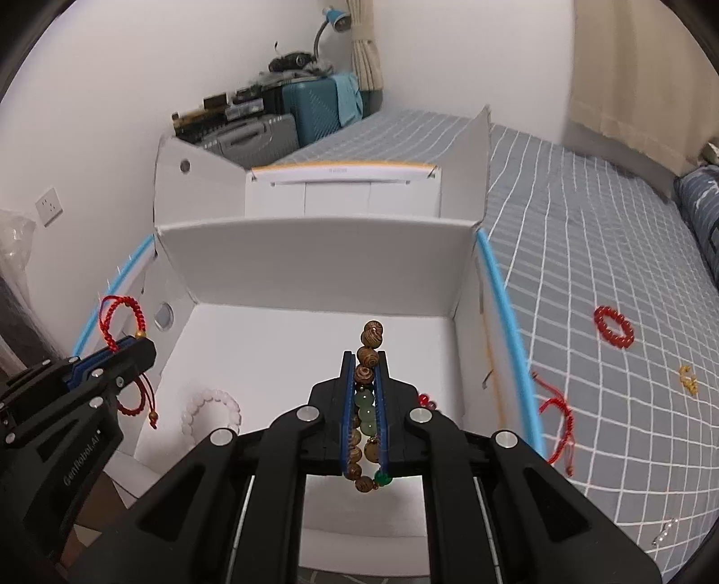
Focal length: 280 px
In this photo, of the spot at pixel (247, 298) and the spot at pixel (398, 87), the more distant one is the spot at pixel (398, 87).
Looking through the camera, the spot at pixel (544, 429) is about 7.8 inches away.
By my estimate, the spot at pixel (334, 86) is 34.2 inches from the camera.
